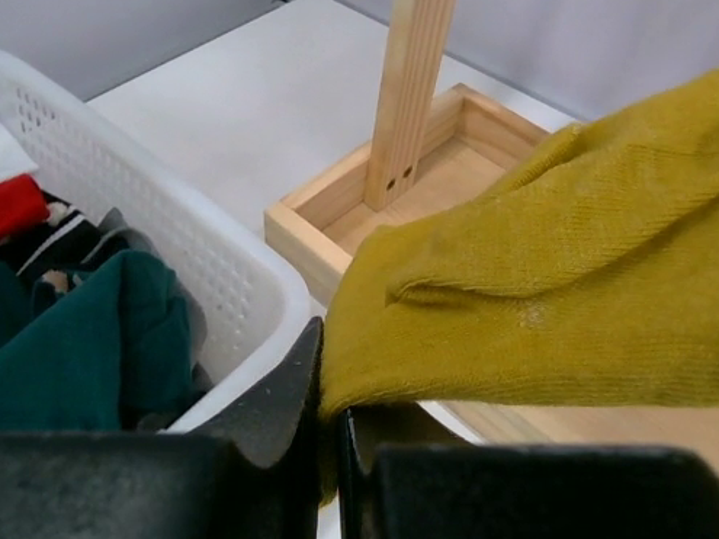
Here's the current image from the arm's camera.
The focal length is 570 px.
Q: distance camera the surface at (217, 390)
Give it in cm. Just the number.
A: 25.7
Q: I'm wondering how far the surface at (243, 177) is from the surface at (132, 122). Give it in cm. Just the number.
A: 12.8
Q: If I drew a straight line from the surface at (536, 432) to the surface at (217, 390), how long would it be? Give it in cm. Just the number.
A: 17.8
